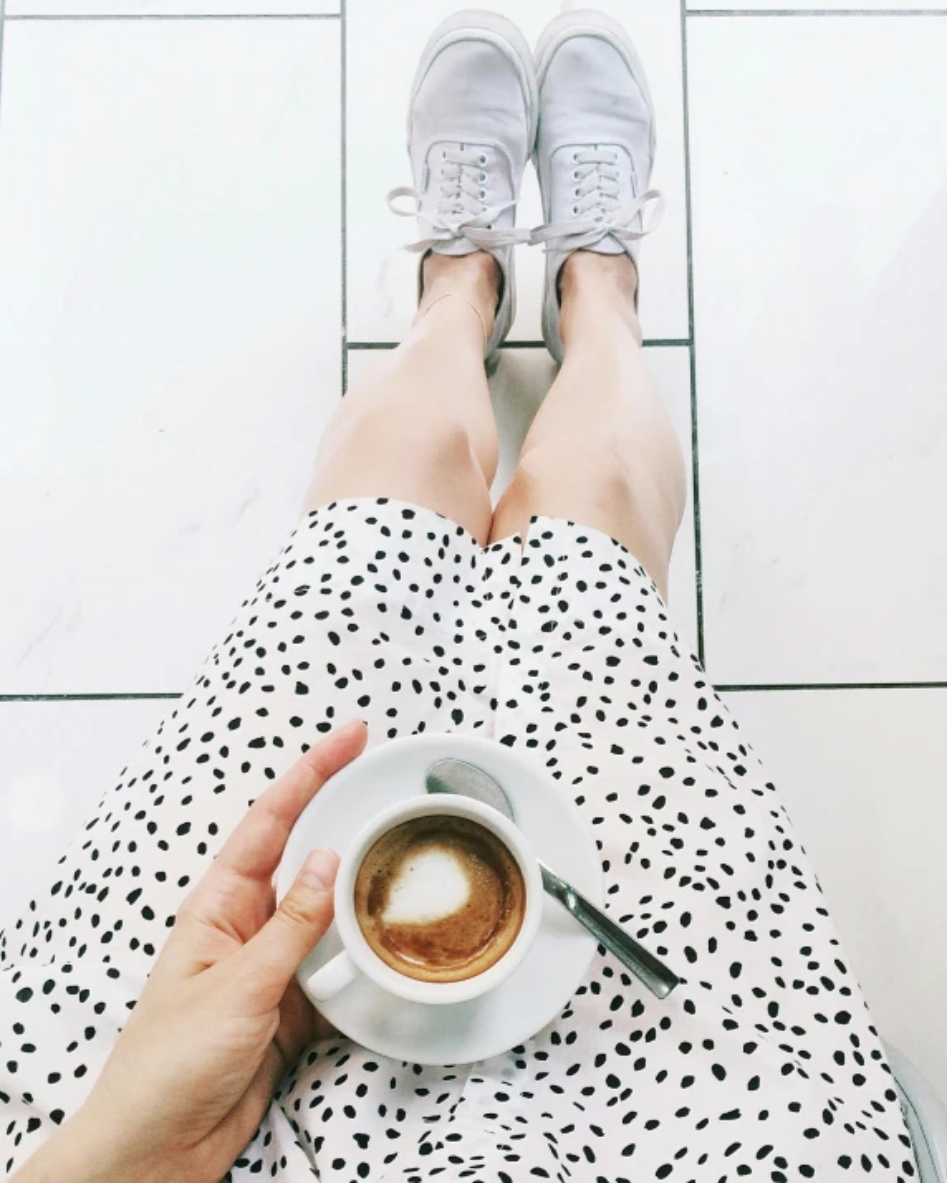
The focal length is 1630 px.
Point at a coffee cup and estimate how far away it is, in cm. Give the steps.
Position in the image: (432, 902)
Edge pixels: (310, 996), (522, 834)
Size in the image = sqrt((522 - 310)^2 + (996 - 834)^2) = 267 px
True size: about 11.1 cm
Distance = focal length * true size / size in the image = 1630 * 11.1 / 267 = 67.8 cm
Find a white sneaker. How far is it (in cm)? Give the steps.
Position in the image: (471, 146)
Edge pixels: (471, 10), (487, 361)
Size in the image = sqrt((487 - 471)^2 + (361 - 10)^2) = 351 px
True size: about 21.5 cm
Distance = focal length * true size / size in the image = 1630 * 21.5 / 351 = 99.8 cm
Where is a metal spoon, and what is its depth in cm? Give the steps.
Position in the image: (557, 886)
Edge pixels: (441, 760), (669, 991)
Size in the image = sqrt((669 - 441)^2 + (991 - 760)^2) = 325 px
True size: about 13.3 cm
Distance = focal length * true size / size in the image = 1630 * 13.3 / 325 = 66.7 cm
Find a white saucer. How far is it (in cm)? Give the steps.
Position in the image: (542, 960)
Edge pixels: (423, 735), (485, 1056)
Size in the image = sqrt((485 - 423)^2 + (1056 - 735)^2) = 327 px
True size: about 13.6 cm
Distance = focal length * true size / size in the image = 1630 * 13.6 / 327 = 67.8 cm
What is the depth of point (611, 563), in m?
0.785
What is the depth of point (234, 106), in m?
1.029
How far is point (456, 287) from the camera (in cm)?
97.5
